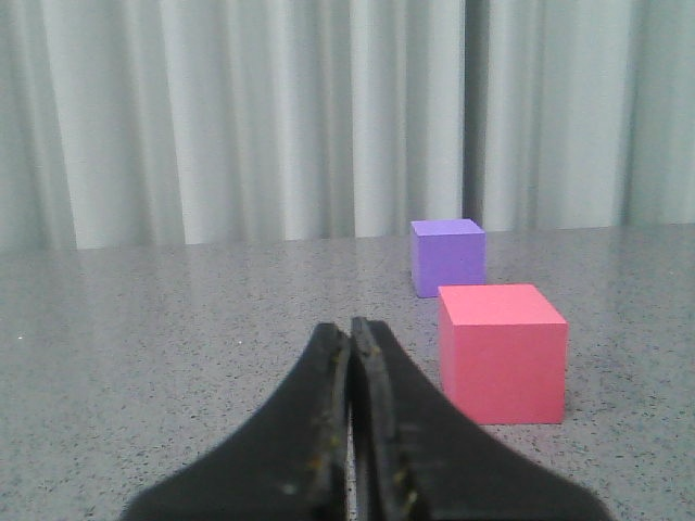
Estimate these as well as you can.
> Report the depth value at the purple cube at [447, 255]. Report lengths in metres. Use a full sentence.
The purple cube at [447, 255] is at a depth of 0.484 m.
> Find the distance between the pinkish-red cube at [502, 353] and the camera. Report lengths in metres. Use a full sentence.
In camera coordinates, the pinkish-red cube at [502, 353] has a depth of 0.290 m.
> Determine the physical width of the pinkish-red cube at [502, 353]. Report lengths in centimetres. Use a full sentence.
Edge to edge, the pinkish-red cube at [502, 353] spans 7.2 cm.
